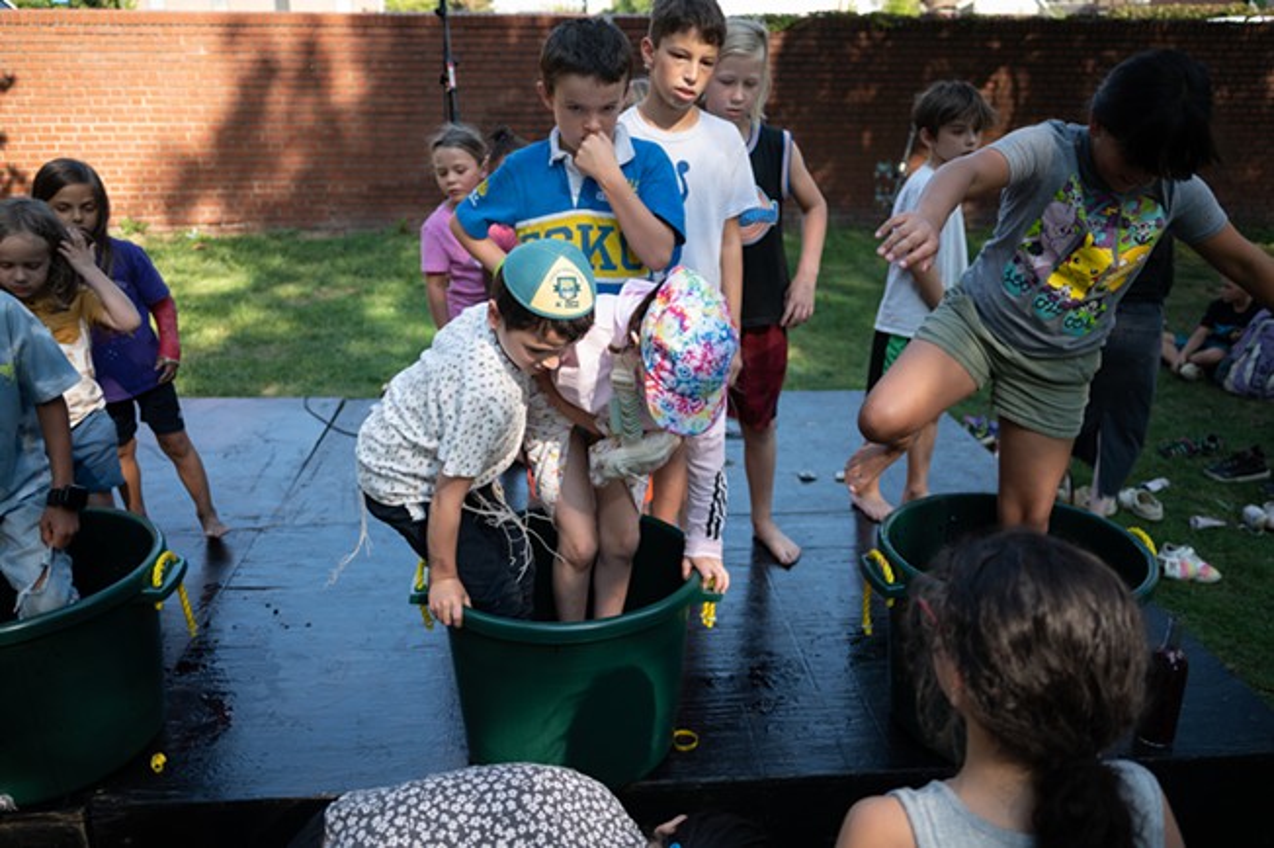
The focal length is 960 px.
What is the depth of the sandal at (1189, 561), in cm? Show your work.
Edges: (1159, 565), (1219, 571)
True span across the line of sight ≈ 23.0 cm
Span in pixels = √((1219 − 1159)² + (571 − 565)²) = 60 px
Depth = focal length × true span ÷ span in pixels = 960 × 23.0 ÷ 60 = 368.0 cm
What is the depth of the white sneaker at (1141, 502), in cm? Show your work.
Edges: (1119, 494), (1164, 513)
True span across the line of sight ≈ 21.5 cm
Span in pixels = √((1164 − 1119)² + (513 − 494)²) = 49 px
Depth = focal length × true span ÷ span in pixels = 960 × 21.5 ÷ 49 = 421.2 cm
